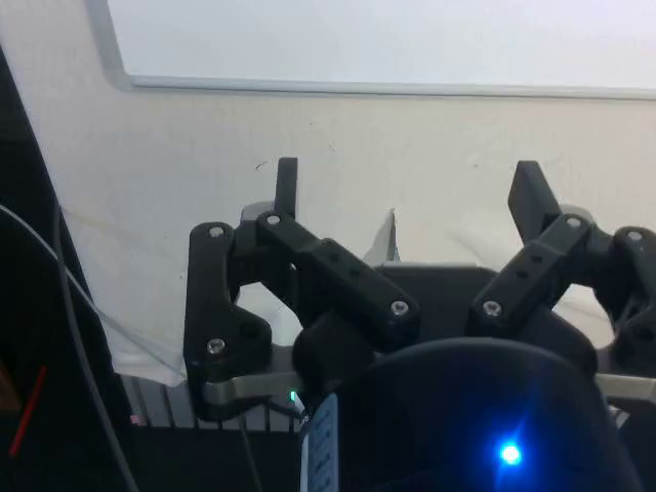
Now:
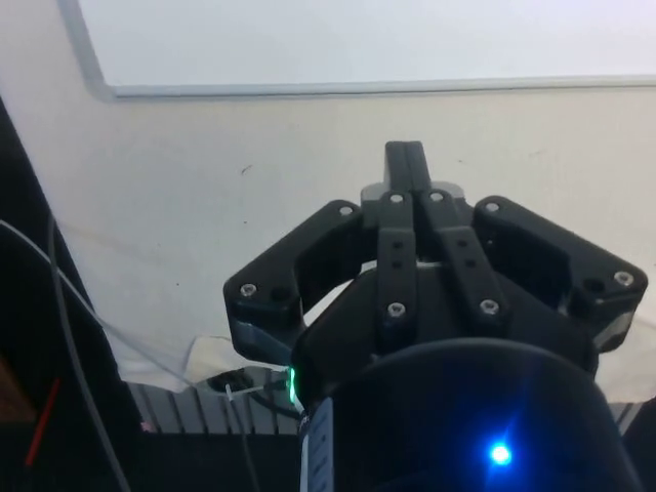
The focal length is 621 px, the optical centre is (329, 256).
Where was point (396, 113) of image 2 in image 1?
[415, 115]
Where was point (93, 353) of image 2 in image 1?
[88, 343]
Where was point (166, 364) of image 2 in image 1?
[162, 357]
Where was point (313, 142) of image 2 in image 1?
[329, 141]
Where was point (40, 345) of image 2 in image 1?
[31, 334]
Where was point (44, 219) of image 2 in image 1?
[48, 207]
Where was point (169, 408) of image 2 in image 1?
[161, 402]
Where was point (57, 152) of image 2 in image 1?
[68, 139]
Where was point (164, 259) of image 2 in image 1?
[169, 252]
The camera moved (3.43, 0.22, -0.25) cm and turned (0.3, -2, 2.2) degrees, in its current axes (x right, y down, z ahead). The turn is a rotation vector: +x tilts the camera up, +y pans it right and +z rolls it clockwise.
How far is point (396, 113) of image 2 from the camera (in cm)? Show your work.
Same point in image 1: (415, 115)
Lens distortion: small
With the camera's turn undone = (415, 115) rotated by (-0.3, 2, -2.2) degrees = (432, 114)
Disparity in x = 432 - 396 = 36 px
Pixels from centre = 432 - 329 = 103 px
Depth = (focal length * move right - pixels from centre * move ahead) / disparity = (621 * 3.43 - 103 * (-0.25)) / 36 = (2130.03 - (-25.75)) / 36 = 2155.78 / 36 = 59.9 cm
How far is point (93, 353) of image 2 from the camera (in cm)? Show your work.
Same point in image 1: (88, 343)
Lens distortion: small
With the camera's turn undone = (88, 343) rotated by (-0.3, 2, -2.2) degrees = (116, 354)
Disparity in x = 116 - 93 = 23 px
Pixels from centre = 116 - 329 = -213 px
Depth = (focal length * move right - pixels from centre * move ahead) / disparity = (621 * 3.43 - (-213) * (-0.25)) / 23 = (2130.03 - 53.25) / 23 = 2076.78 / 23 = 90.3 cm
